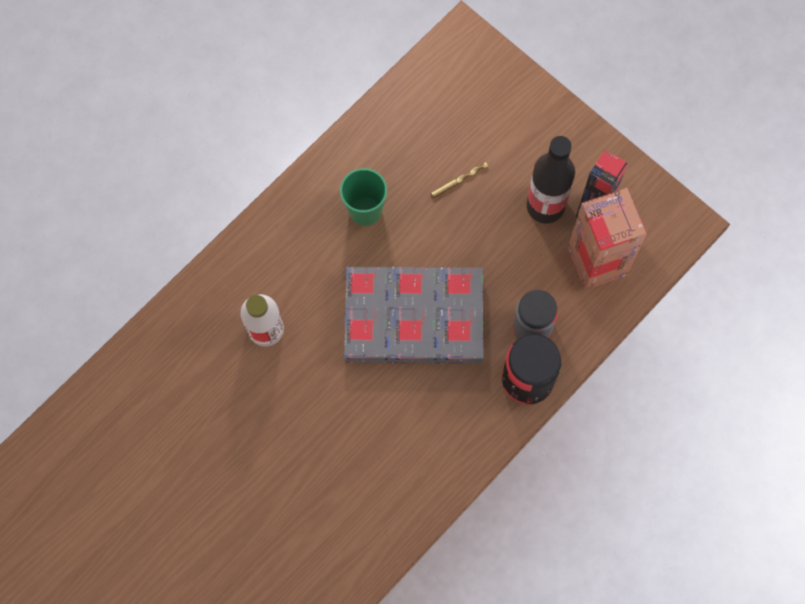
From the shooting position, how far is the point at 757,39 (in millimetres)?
2867

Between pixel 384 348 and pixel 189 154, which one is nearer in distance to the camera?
pixel 384 348

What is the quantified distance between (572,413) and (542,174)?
809 millimetres

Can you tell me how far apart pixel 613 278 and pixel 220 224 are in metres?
0.989

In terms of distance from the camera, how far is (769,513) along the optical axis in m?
2.584

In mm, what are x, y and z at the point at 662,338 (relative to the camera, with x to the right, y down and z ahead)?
(511, 72, 2684)

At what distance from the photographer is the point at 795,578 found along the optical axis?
2549mm

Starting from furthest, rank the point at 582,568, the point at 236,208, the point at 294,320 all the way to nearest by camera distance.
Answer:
the point at 236,208
the point at 582,568
the point at 294,320

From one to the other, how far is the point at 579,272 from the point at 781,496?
2.651 feet

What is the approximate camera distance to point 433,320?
2022 millimetres

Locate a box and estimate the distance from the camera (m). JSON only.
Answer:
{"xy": [606, 238], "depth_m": 1.887}

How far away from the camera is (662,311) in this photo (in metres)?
2.700

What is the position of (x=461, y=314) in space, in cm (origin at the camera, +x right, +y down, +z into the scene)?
(8.7, 1.8, 202.4)

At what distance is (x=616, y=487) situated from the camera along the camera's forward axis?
260.1cm

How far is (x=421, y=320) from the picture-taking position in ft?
6.632

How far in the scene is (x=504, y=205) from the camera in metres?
2.107

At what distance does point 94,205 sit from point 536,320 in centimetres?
118.0

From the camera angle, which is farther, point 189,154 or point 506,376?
point 189,154
